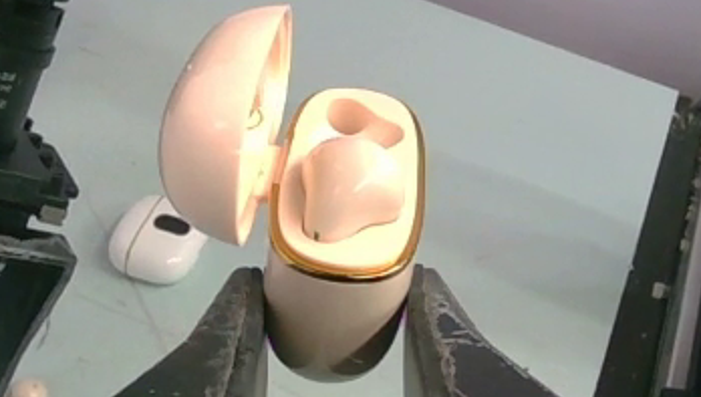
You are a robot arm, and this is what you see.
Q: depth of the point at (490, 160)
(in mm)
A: 580 millimeters
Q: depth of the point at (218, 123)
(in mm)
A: 117 millimeters
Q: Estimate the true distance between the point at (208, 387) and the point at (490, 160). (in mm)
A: 502 millimeters
